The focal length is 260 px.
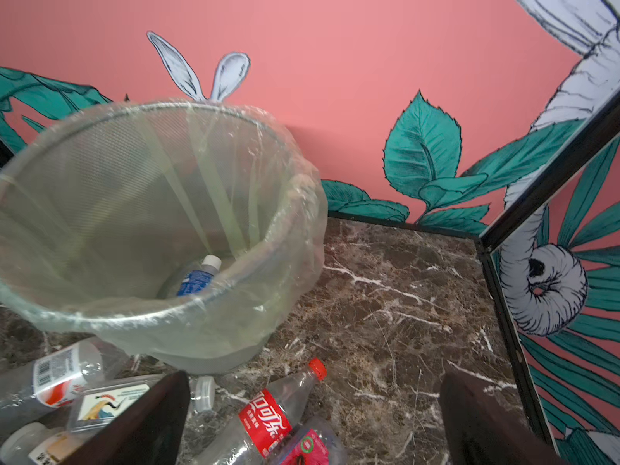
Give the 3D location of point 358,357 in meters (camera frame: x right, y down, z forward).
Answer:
(0.082, 0.201, 0.439)

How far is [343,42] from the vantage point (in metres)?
0.412

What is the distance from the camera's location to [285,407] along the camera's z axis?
33.9 centimetres

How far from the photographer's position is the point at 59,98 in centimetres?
53.5

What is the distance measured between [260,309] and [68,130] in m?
0.265

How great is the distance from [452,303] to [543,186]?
27.8 centimetres

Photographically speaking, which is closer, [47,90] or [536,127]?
[536,127]

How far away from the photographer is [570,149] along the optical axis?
46.2 centimetres

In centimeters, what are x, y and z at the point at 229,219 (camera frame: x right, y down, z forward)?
(-14.0, -2.0, 45.5)

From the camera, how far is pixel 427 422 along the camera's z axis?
0.391 meters

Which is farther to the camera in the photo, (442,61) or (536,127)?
(536,127)

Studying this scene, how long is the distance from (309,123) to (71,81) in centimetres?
45.7

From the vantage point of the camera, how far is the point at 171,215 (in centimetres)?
41.7

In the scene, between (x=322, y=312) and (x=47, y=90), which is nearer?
(x=322, y=312)

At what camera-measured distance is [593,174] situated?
1.452 ft

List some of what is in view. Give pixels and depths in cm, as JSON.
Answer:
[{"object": "bin", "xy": [105, 202], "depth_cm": 32.7}, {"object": "red-labelled cola bottle", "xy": [266, 419], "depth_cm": 32.6}]

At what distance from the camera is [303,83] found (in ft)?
1.517

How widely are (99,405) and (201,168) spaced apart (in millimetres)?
312
